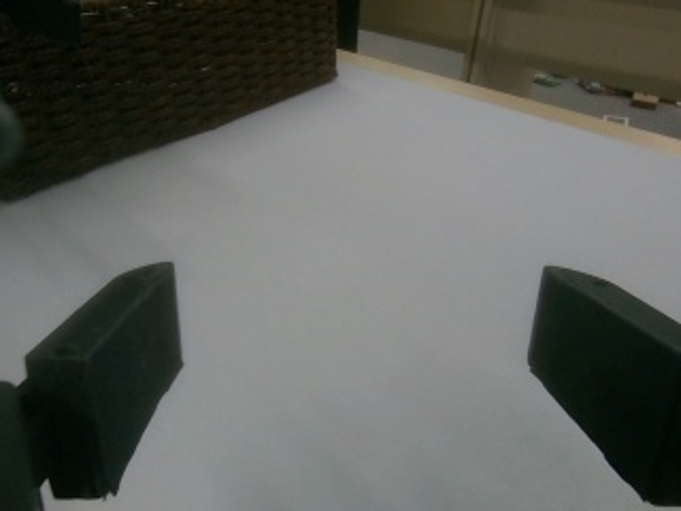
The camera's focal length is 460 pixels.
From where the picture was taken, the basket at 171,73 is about 379 mm away.
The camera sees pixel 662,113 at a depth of 2134 mm.
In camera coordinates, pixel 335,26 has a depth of 504 mm.
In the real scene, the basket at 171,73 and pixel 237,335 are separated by 256 mm, point to point.
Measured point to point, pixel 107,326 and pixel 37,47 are 325 mm apart.
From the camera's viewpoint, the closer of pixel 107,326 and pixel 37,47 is pixel 107,326.
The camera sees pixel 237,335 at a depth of 238 mm.
